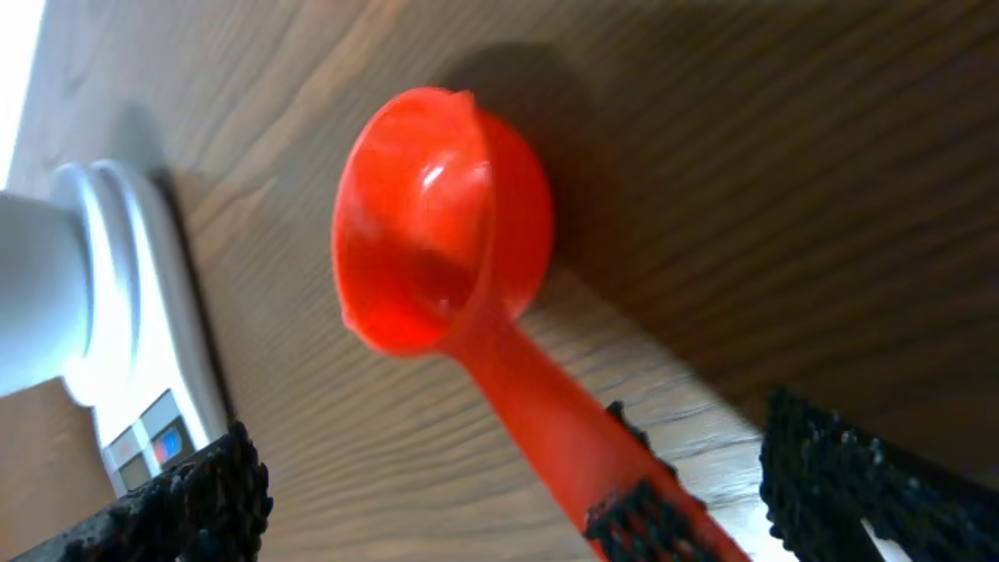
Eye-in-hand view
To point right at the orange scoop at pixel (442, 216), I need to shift 14 mm left and 29 mm up.
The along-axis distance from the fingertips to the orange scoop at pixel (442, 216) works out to 60 mm.
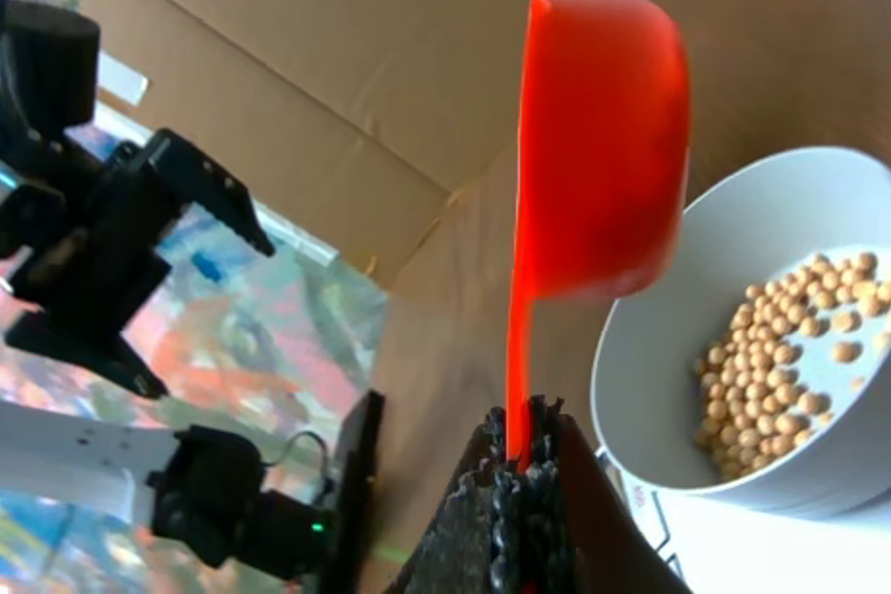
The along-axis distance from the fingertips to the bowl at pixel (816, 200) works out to 126 mm.
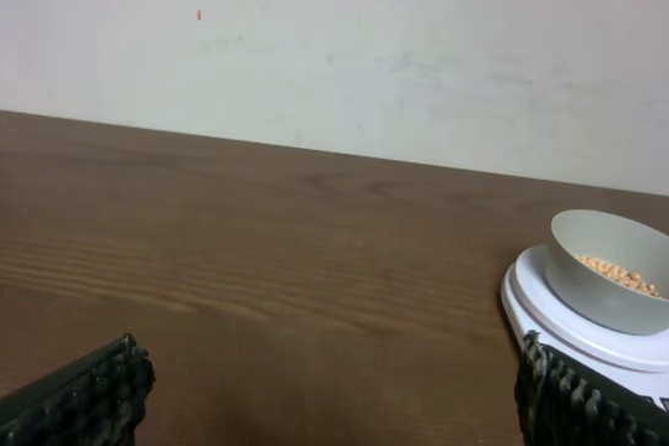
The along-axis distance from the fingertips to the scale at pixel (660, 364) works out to 142 mm.
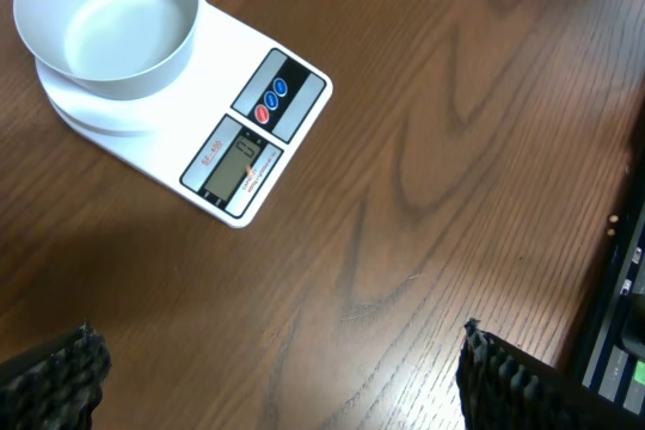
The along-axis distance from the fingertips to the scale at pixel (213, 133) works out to 231 mm.
